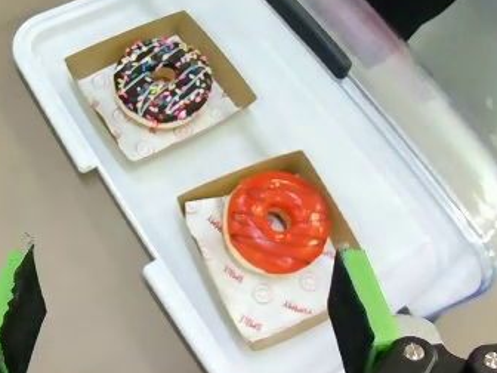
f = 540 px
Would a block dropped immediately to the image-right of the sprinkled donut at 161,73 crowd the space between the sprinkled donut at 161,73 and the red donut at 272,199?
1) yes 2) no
1)
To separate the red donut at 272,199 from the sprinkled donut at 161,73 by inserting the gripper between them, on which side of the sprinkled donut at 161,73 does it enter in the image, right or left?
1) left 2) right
2)
